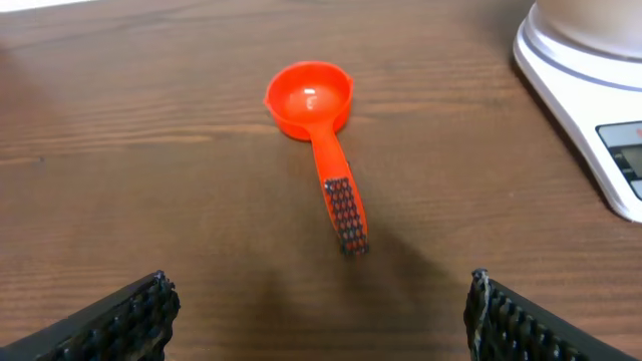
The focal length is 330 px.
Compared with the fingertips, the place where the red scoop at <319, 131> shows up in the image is higher.
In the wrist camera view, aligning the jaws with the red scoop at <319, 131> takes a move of 0.2 cm to the left and 0.4 cm up.
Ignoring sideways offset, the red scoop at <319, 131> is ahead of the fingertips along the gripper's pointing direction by 14.6 cm.
